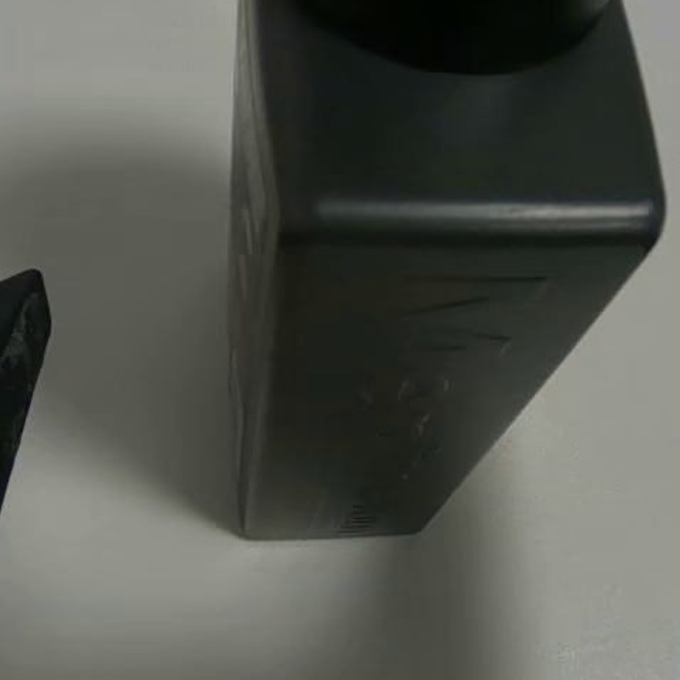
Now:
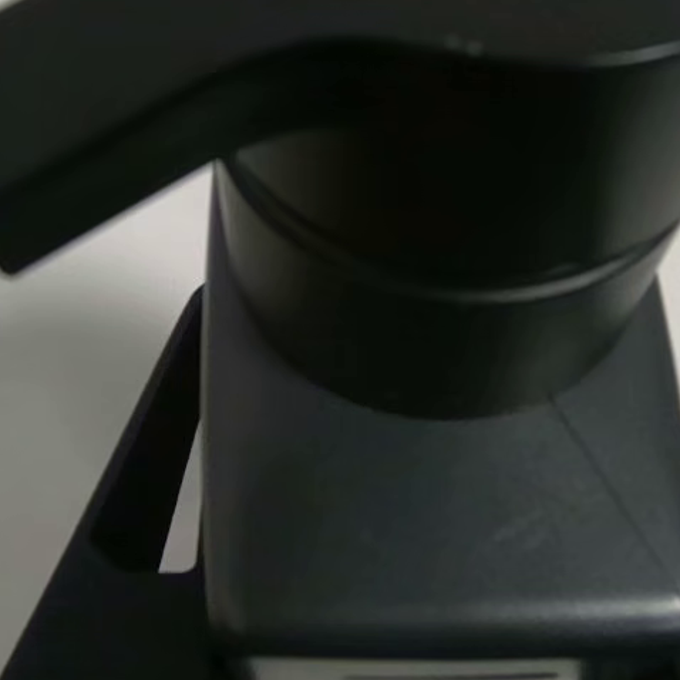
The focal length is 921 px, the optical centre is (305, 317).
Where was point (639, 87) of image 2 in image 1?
on the gripper
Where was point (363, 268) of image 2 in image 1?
on the gripper
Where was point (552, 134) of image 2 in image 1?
on the gripper
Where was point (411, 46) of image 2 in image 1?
moved
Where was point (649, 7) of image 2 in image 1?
out of view
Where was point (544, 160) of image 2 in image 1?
on the gripper
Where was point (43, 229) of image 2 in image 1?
on the gripper
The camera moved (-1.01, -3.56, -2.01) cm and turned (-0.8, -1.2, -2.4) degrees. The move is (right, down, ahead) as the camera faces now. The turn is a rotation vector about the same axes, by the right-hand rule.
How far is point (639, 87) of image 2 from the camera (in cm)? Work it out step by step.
Match in image 1: it moves with the camera, so can't triangulate
Depth ~ 5.8 cm
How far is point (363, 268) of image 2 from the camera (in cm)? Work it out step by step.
Match in image 1: it moves with the camera, so can't triangulate
Depth ~ 7.8 cm
